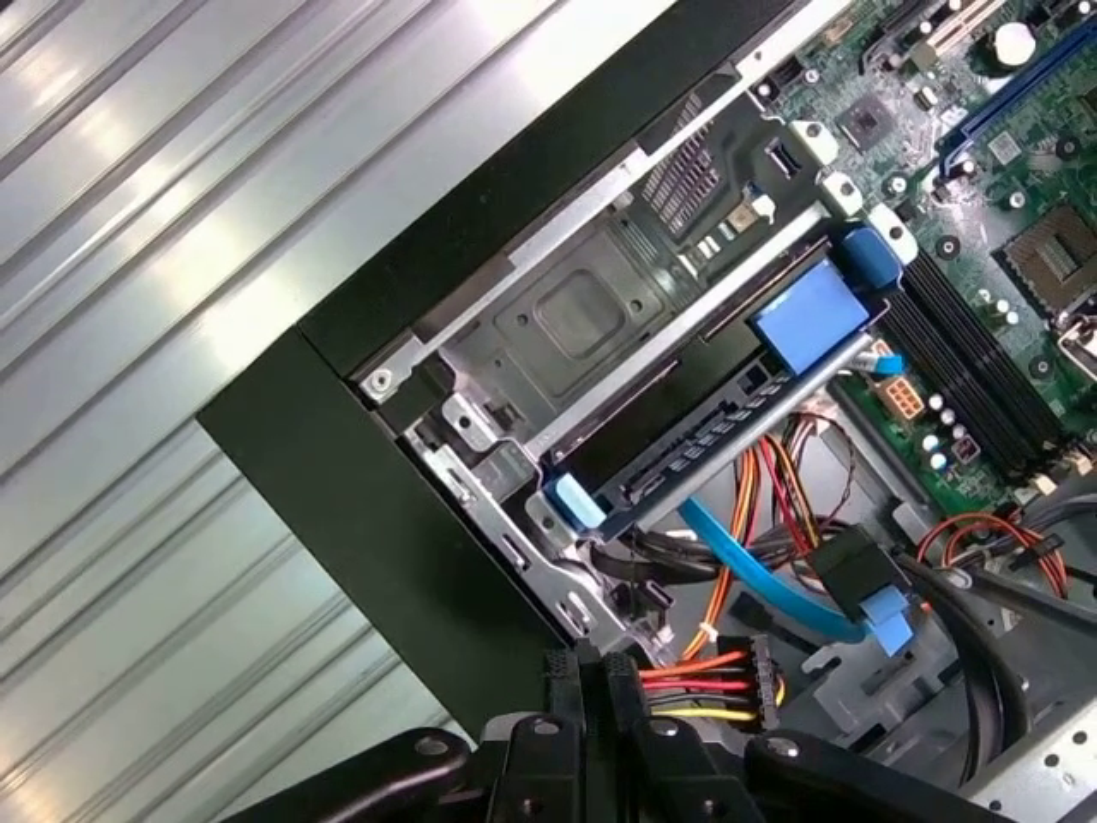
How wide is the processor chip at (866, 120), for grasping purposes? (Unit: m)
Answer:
about 0.023m
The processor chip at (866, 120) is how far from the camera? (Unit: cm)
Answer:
about 32.2cm
